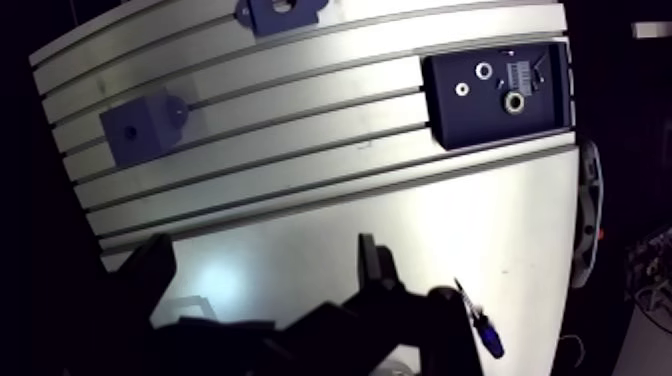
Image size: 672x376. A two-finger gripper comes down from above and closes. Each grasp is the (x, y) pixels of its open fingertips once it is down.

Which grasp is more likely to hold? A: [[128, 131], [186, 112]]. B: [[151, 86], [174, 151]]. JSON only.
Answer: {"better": "B", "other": "finger_hits_object"}

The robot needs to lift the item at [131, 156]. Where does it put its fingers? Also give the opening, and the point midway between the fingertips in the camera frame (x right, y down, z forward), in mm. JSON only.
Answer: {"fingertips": [[144, 89], [167, 154]], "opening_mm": 89, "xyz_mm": [-223, -97, 444]}

